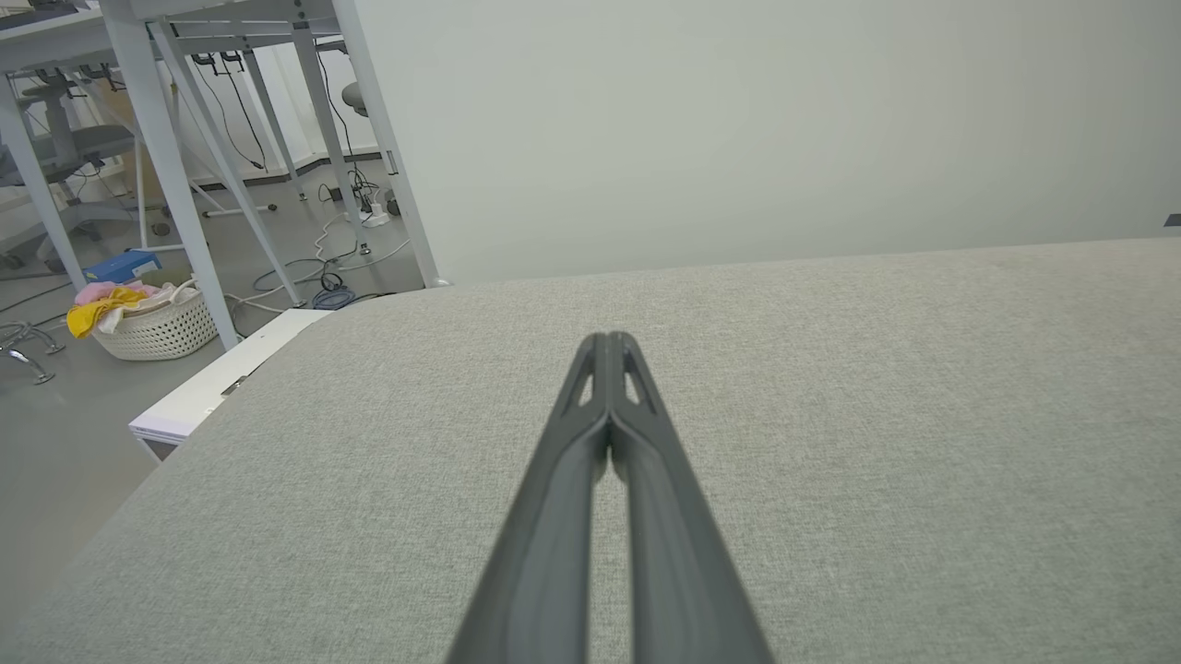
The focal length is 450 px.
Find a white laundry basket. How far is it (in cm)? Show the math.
Pixel: (153, 323)
Endpoints: (146, 312), (169, 358)
Size in pixels = √((169 - 146)² + (358 - 312)²) = 51 px
Actual size ≈ 12.9 cm
Depth = focal length × actual size / size in pixels = 450 × 12.9 / 51 = 113.8 cm
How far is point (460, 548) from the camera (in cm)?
22.3
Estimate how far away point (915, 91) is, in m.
0.551
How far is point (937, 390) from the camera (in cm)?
26.7
